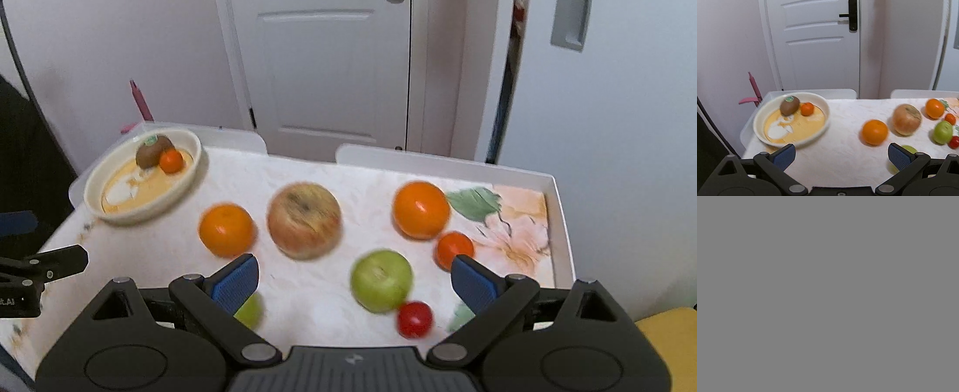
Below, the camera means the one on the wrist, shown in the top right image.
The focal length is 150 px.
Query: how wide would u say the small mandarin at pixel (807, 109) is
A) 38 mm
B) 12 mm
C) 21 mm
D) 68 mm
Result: A
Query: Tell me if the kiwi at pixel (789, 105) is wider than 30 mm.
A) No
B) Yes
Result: B
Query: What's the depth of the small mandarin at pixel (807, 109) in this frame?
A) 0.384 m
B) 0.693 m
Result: A
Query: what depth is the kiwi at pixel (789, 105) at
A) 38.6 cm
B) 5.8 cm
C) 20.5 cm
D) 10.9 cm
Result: A
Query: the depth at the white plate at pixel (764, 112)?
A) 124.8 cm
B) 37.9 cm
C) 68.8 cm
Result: B
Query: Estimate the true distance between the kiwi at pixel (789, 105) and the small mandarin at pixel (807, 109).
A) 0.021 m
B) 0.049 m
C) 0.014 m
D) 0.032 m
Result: B
